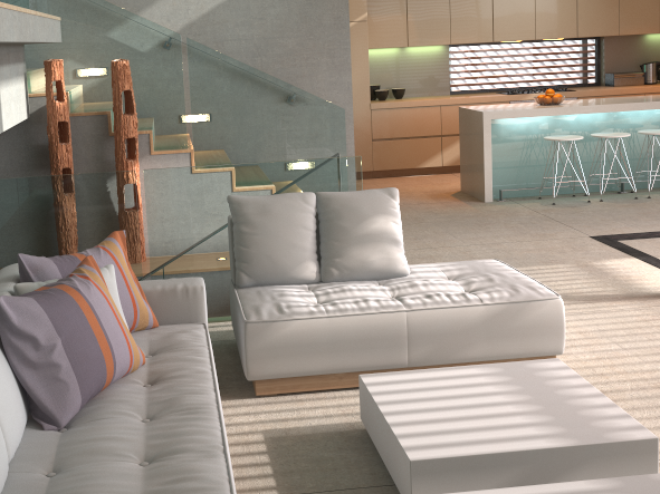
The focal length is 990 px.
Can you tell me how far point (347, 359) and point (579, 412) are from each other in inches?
49.6

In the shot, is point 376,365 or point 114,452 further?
point 376,365

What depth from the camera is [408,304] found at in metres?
4.88

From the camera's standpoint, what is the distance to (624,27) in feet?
39.8

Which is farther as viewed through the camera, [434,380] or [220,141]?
[220,141]

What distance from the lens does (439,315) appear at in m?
4.86

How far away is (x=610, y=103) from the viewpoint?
32.9 feet

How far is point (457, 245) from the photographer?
8.00 meters

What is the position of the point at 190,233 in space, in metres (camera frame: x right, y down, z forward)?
(-0.85, -0.08, 5.97)

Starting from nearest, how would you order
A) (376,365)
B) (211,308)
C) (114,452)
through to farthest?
(114,452), (376,365), (211,308)

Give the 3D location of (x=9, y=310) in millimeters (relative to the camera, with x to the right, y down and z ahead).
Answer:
(-1136, 227, 3459)

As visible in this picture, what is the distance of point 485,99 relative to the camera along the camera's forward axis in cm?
1177

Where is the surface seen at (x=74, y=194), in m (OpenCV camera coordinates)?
(-1.53, -0.31, 5.81)

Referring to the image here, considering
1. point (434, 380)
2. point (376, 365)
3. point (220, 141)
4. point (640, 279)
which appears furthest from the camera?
point (220, 141)

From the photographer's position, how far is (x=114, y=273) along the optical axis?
4.32 m

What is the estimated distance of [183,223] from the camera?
595cm

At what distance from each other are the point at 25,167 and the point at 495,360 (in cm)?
438

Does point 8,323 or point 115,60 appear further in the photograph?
point 115,60

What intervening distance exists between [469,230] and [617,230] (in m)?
1.19

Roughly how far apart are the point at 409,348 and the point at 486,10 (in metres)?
7.83

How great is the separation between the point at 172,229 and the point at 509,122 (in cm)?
498

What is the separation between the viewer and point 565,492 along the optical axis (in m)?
3.26

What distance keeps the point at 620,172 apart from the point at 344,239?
5.40 meters
